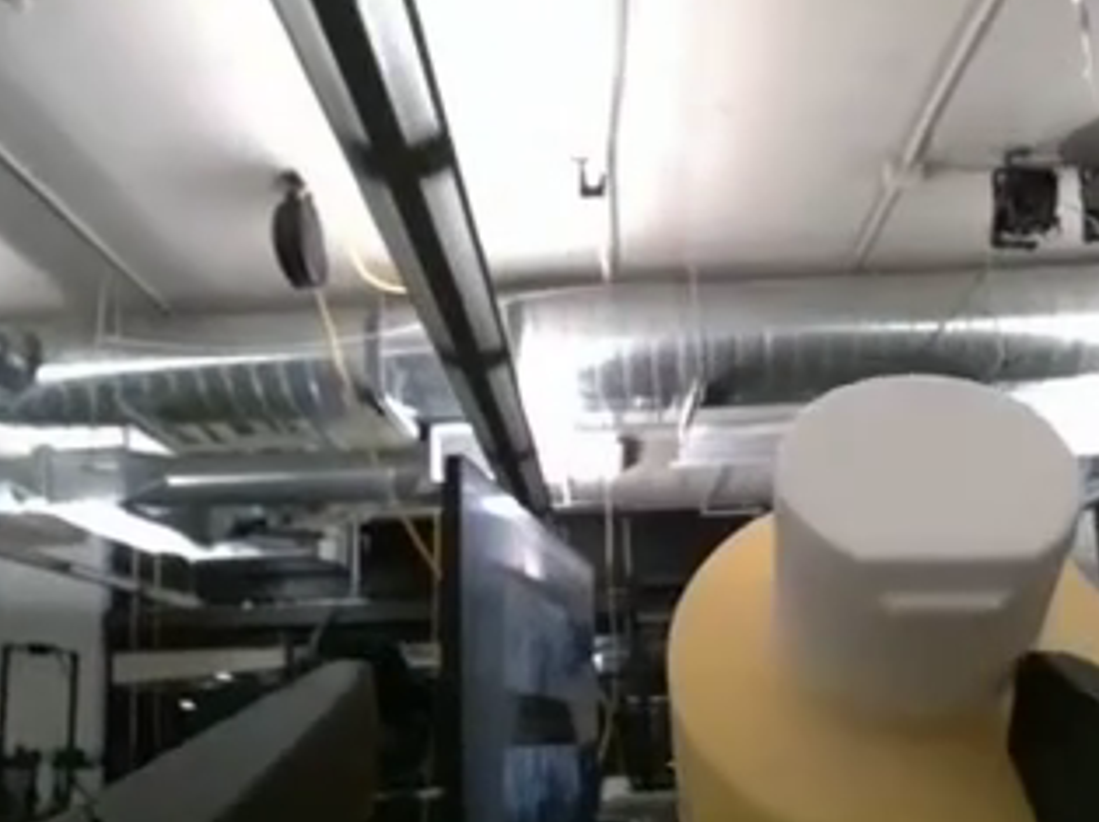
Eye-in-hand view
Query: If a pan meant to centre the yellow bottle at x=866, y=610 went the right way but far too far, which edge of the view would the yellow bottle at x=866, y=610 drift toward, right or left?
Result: Left
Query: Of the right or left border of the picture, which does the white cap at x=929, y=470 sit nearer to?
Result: Right
